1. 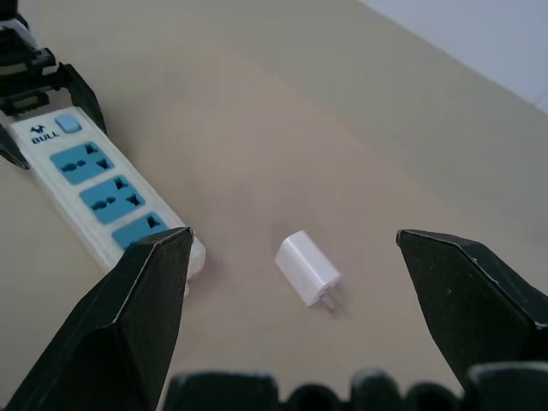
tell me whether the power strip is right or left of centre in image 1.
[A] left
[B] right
[A]
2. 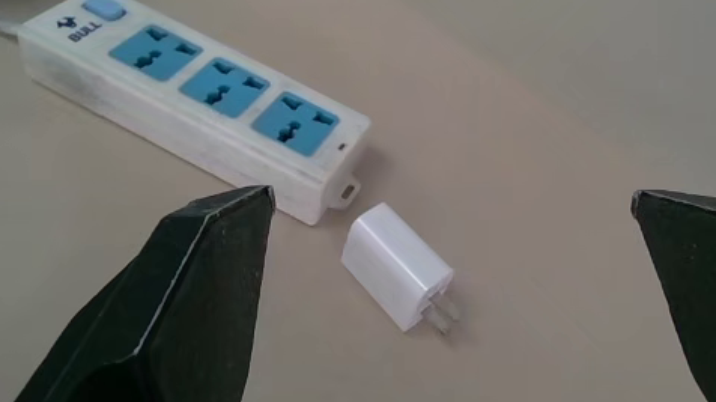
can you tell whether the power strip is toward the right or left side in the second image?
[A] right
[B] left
[B]
